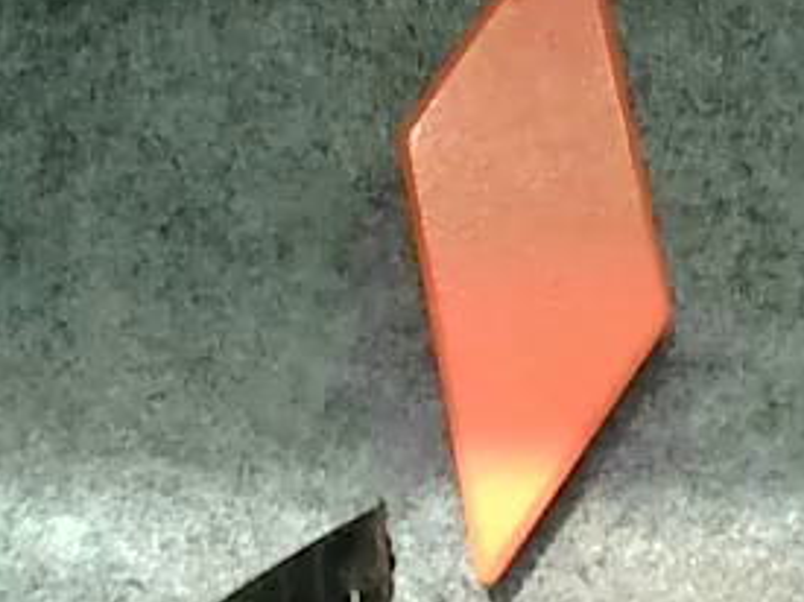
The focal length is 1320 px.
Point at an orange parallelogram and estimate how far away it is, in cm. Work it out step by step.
Location: (539, 241)
Edge pixels: (418, 258), (652, 217)
Apparent size = sqrt((652 - 418)^2 + (258 - 217)^2) = 238 px
Physical size ≈ 2.5 cm
Depth = focal length * physical size / apparent size = 1320 * 2.5 / 238 = 13.9 cm
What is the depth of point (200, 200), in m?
0.15
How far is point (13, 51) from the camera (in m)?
0.15
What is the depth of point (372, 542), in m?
0.12
